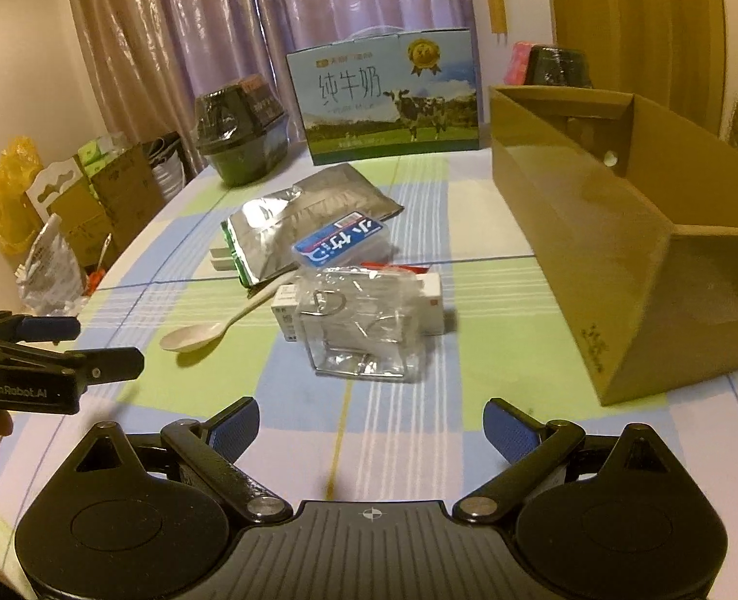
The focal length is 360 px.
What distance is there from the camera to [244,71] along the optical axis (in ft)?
4.09

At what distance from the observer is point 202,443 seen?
0.08 m

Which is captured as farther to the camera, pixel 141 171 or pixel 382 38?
pixel 141 171

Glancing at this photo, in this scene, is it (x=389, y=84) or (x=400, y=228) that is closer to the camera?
(x=400, y=228)

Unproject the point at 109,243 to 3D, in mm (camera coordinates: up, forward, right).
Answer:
(196, 978, -862)

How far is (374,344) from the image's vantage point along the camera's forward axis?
0.770 feet

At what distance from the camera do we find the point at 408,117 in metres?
0.50

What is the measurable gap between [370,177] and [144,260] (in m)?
0.35

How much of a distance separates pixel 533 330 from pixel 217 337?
263mm

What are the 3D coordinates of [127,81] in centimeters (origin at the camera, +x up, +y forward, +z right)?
(111.3, 127.5, -120.6)

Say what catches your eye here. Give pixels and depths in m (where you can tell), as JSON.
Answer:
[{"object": "white spoon", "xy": [202, 335], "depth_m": 0.305}, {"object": "dark wrapped bowl", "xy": [239, 124], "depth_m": 0.497}, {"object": "milk carton case", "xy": [384, 92], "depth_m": 0.479}, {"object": "clear plastic pack", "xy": [357, 327]}, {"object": "white carton", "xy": [428, 301], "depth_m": 0.244}, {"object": "silver foil pouch", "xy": [295, 221], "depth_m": 0.352}]

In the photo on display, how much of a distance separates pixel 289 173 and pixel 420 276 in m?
0.41

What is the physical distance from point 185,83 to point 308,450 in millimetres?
1691

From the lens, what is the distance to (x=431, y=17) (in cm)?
106.4

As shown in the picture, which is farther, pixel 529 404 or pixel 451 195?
pixel 451 195

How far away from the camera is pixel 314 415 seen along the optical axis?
0.23 m

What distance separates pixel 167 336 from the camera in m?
0.31

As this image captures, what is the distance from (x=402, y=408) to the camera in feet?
0.73
